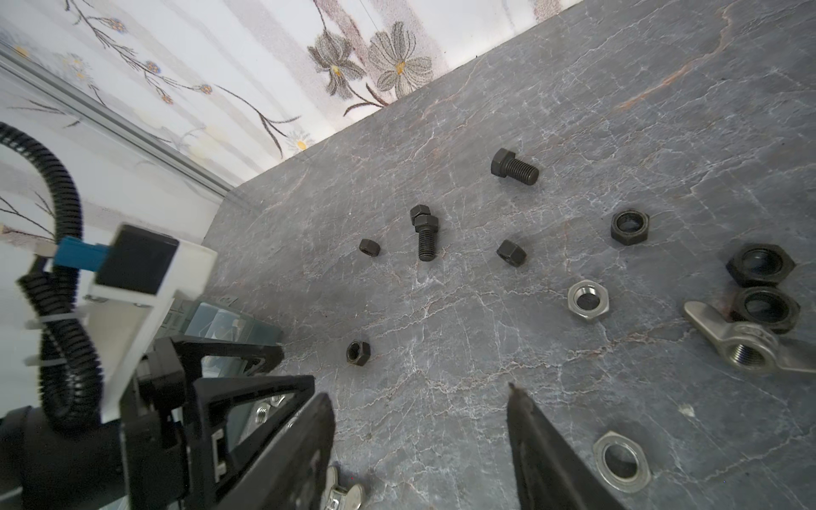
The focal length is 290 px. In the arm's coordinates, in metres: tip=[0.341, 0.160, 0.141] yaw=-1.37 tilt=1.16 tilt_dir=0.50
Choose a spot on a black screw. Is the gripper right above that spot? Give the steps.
Black screw: pixel (426, 224)
Spot straight below the gripper: (530, 430)
Offset right in the picture ≈ -0.055 m
Offset up in the picture ≈ 0.163 m
Picture right, in the arm's axes = (cos(yaw), sin(yaw)) = (cos(-1.37), sin(-1.37)) = (0.199, -0.980)
Picture up, in the arm's axes = (-sin(yaw), cos(yaw)) = (0.980, 0.199)
Move = offset right · picture right + offset up · picture up = -0.055 · (0.199, -0.980) + 0.163 · (0.980, 0.199) = (0.149, 0.086) m
Target = tip + move = (0.341, 0.160) + (0.149, 0.086) = (0.490, 0.246) m
Length of the move = √(0.149² + 0.086²) = 0.172 m
Lined up (within 0.02 m)? 0.172 ≥ 0.02, so no
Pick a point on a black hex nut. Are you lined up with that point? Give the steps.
Black hex nut: pixel (630, 222)
Spot straight below the gripper: (530, 430)
Offset right in the picture ≈ 0.096 m
Offset up in the picture ≈ 0.113 m
Picture right, in the arm's axes = (cos(yaw), sin(yaw)) = (cos(-1.37), sin(-1.37)) = (0.199, -0.980)
Picture up, in the arm's axes = (-sin(yaw), cos(yaw)) = (0.980, 0.199)
Move = offset right · picture right + offset up · picture up = 0.096 · (0.199, -0.980) + 0.113 · (0.980, 0.199) = (0.130, -0.072) m
Target = tip + move = (0.341, 0.160) + (0.130, -0.072) = (0.471, 0.088) m
Length of the move = √(0.130² + (-0.072)²) = 0.149 m
Lined up (within 0.02 m)? 0.149 ≥ 0.02, so no
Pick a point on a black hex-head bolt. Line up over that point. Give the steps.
Black hex-head bolt: pixel (505, 167)
Spot straight below the gripper: (530, 430)
Offset right in the picture ≈ 0.028 m (measured parallel to the ground, though from here the point appears left of the landing spot)
Offset up in the picture ≈ 0.194 m
Picture right, in the arm's axes = (cos(yaw), sin(yaw)) = (cos(-1.37), sin(-1.37)) = (0.199, -0.980)
Picture up, in the arm's axes = (-sin(yaw), cos(yaw)) = (0.980, 0.199)
Move = offset right · picture right + offset up · picture up = 0.028 · (0.199, -0.980) + 0.194 · (0.980, 0.199) = (0.196, 0.011) m
Target = tip + move = (0.341, 0.160) + (0.196, 0.011) = (0.537, 0.171) m
Length of the move = √(0.196² + 0.011²) = 0.196 m
Already lined up (within 0.02 m)? 0.196 ≥ 0.02, so no
